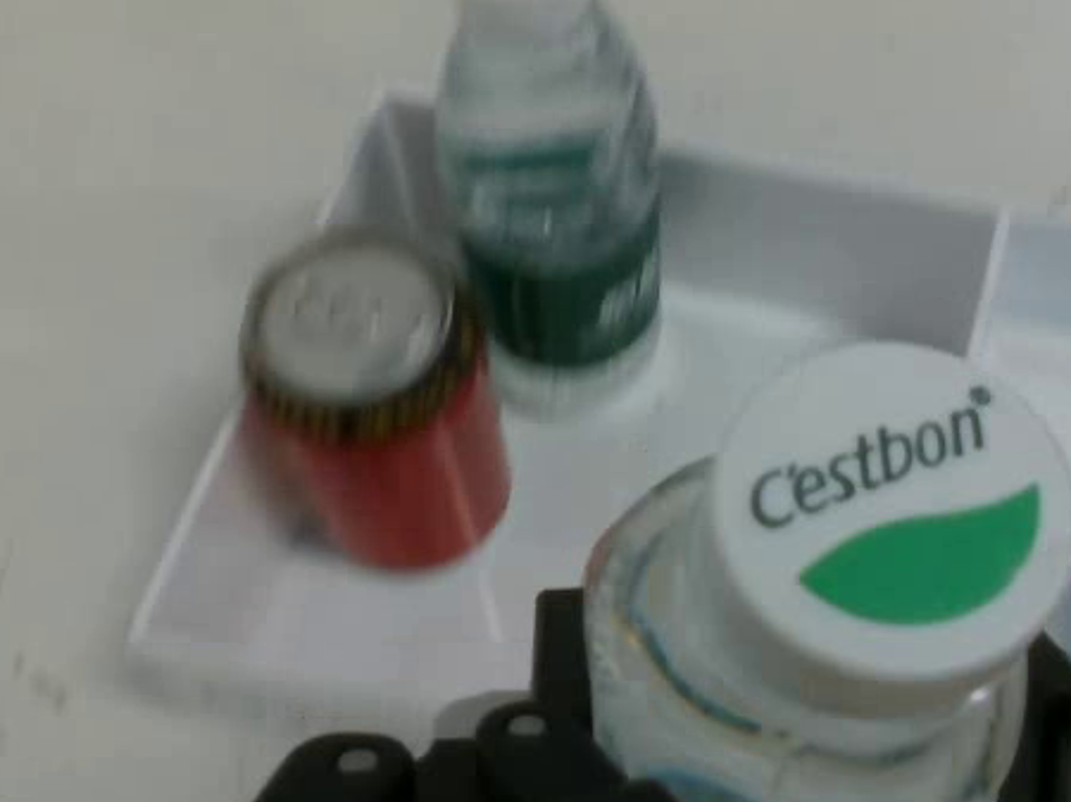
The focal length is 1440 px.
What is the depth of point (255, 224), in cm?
51.2
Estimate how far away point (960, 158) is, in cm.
51.1
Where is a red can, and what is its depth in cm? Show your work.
Position in the image: (367, 377)
Edges: (263, 423), (489, 378)
Apparent size = √((489 − 263)² + (423 − 378)²) = 230 px
Real size ≈ 5.9 cm
Depth = focal length × real size / apparent size = 1440 × 5.9 / 230 = 36.9 cm
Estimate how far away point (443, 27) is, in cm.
55.0
